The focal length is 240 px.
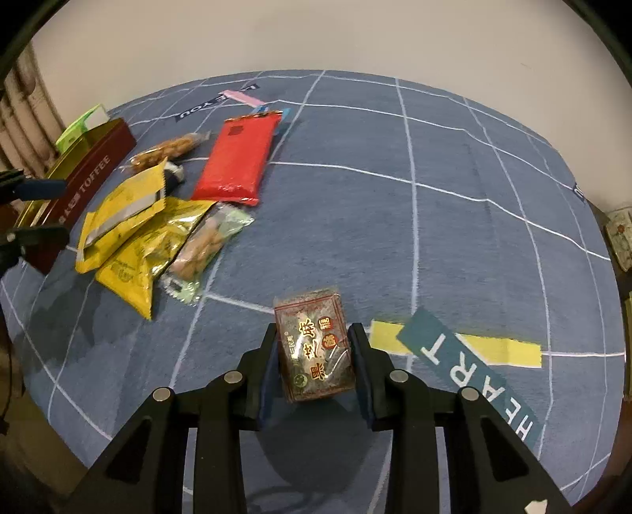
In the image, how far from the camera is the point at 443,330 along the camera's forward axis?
124 mm

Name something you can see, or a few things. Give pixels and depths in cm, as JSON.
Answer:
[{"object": "small brown sesame snack pack", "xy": [314, 344], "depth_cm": 10.1}]

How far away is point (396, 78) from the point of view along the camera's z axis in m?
0.31

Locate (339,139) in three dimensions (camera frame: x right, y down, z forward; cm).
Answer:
(2.4, -12.3, 20.8)

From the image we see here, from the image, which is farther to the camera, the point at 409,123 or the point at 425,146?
the point at 409,123

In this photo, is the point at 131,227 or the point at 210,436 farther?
the point at 131,227

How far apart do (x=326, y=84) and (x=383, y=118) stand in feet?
0.41

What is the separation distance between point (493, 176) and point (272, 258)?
0.23 m

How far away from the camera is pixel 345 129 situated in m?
0.22

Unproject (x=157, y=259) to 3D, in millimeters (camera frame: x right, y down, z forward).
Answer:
(-101, -6, 133)

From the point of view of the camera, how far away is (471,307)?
0.424ft

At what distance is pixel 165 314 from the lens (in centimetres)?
13.3

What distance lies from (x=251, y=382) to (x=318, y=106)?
29.0 cm

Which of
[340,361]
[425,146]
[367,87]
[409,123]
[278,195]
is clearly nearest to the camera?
[340,361]

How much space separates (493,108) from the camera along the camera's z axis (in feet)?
0.92

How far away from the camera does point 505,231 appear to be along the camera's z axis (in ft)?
0.51

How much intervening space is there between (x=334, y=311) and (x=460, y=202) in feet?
0.49

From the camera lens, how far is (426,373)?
113 millimetres
